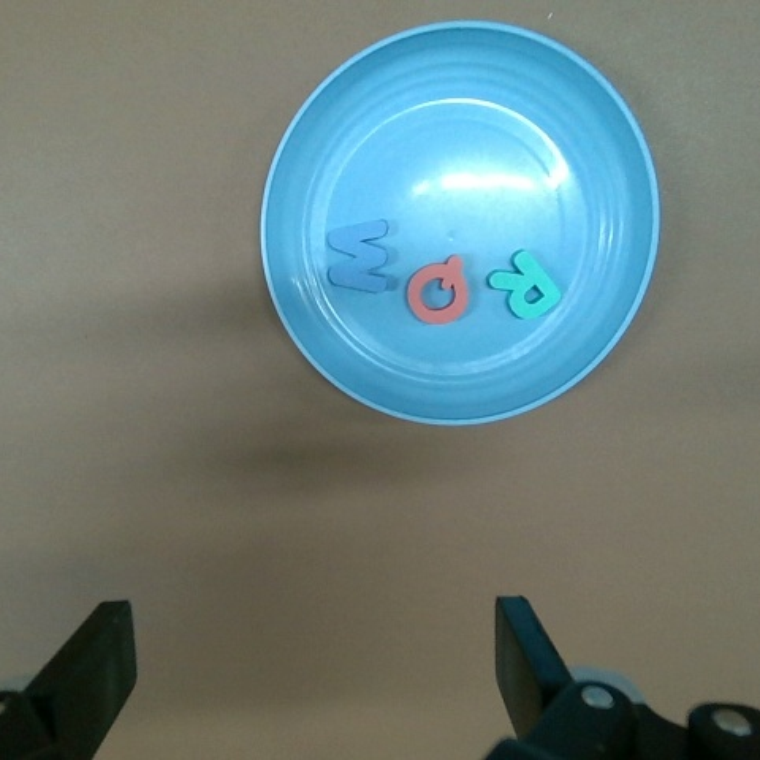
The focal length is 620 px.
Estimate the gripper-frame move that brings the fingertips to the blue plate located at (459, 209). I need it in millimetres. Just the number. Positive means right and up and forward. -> (67, 131, 173)
